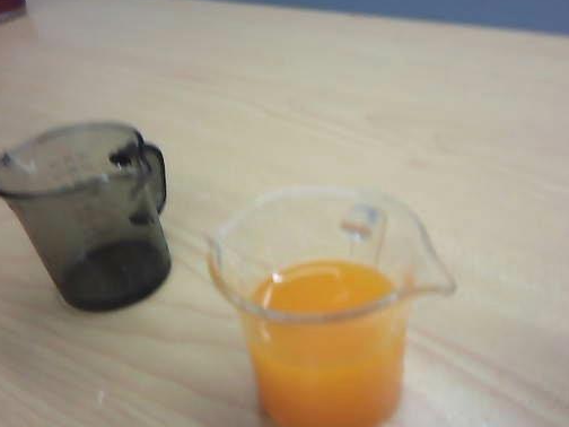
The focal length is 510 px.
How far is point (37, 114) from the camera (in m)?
0.395
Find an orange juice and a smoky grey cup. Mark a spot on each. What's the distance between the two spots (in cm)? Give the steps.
Orange juice: pixel (325, 342), depth ≈ 13.5 cm
Smoky grey cup: pixel (92, 214), depth ≈ 18.6 cm
Gap in the image plane ≈ 9.0 cm
Depth gap = 18.6 - 13.5 = 5.1 cm
Distance = sqrt(gap in the image plane^2 + depth gap^2) = sqrt(9.0^2 + 5.1^2) = 10.3 cm
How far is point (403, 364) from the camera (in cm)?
17.1
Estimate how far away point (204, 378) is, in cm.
18.6
